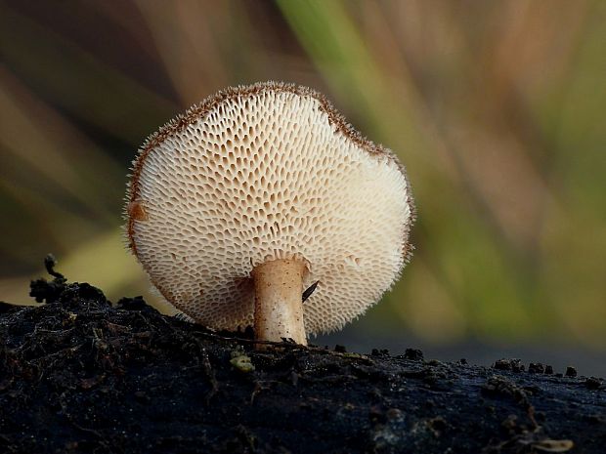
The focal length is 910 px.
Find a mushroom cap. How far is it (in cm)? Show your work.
Position in the image: (268, 207)
Edge pixels: (127, 193), (412, 221)
Apparent size = √((412 − 127)² + (221 − 193)²) = 286 px
Physical size ≈ 3.1 cm
Distance from the camera = focal length × physical size ÷ apparent size = 910 × 3.1 ÷ 286 = 9.9 cm
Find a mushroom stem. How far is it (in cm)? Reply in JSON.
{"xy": [279, 301], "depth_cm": 10.1}
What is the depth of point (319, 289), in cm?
11.1
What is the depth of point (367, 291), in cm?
11.3
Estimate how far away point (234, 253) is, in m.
0.101
